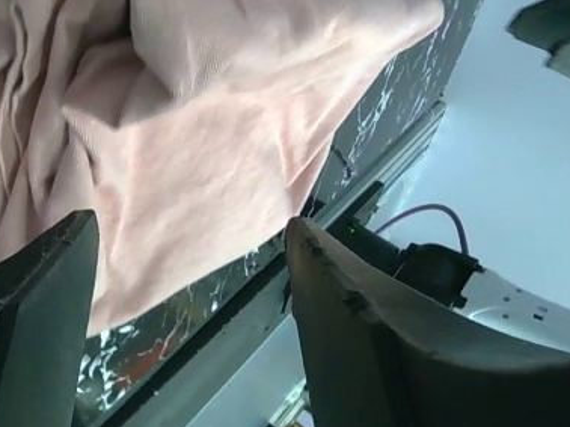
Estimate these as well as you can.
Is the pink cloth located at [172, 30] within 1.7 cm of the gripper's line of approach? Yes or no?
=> no
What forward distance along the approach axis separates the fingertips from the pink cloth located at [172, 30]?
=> 3.1 cm
